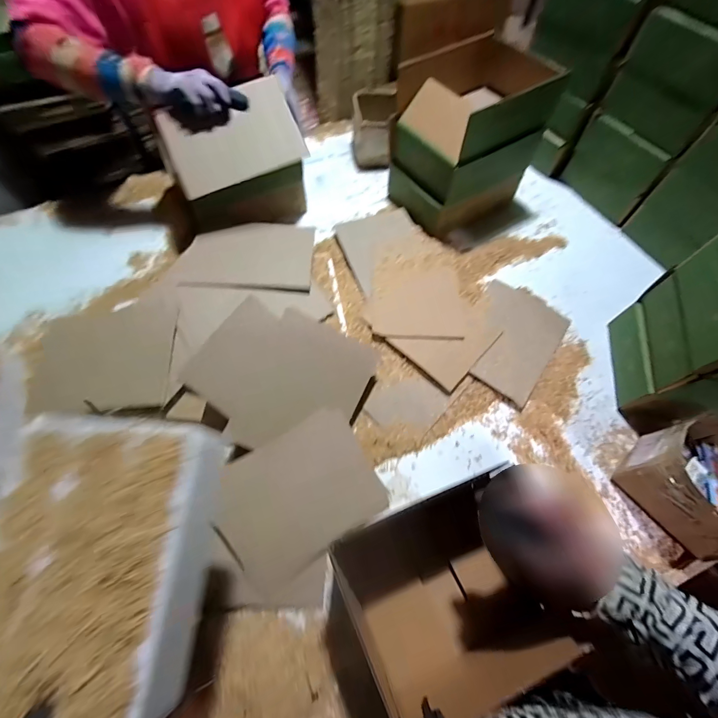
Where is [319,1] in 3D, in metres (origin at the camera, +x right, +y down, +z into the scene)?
(-0.169, -1.542, 1.569)

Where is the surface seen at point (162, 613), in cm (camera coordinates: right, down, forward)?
(-15.9, 20.6, 29.3)

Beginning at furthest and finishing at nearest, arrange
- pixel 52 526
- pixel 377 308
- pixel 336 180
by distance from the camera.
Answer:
pixel 336 180
pixel 377 308
pixel 52 526

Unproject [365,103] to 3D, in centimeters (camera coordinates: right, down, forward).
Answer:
(1.7, -63.8, 90.6)

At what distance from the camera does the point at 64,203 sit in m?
0.91

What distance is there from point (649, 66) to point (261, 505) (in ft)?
3.74

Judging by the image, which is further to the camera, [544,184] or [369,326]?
[544,184]

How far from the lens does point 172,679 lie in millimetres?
301

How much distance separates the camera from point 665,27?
69.6 centimetres

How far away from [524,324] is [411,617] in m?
0.56

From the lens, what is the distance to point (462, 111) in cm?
69.1

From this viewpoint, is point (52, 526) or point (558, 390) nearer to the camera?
point (52, 526)

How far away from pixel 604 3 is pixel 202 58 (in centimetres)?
77.8

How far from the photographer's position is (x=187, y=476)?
1.088 ft

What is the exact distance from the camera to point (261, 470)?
58.1 cm

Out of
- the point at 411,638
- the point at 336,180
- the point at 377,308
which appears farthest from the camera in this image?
the point at 336,180

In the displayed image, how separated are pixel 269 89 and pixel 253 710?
101.2 cm

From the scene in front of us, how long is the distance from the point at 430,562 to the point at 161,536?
409 millimetres

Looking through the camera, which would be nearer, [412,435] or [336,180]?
[412,435]

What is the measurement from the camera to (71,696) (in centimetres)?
27.5

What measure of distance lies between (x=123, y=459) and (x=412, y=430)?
450mm

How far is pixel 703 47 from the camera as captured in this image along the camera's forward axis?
2.081ft

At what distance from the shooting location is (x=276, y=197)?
0.81 meters
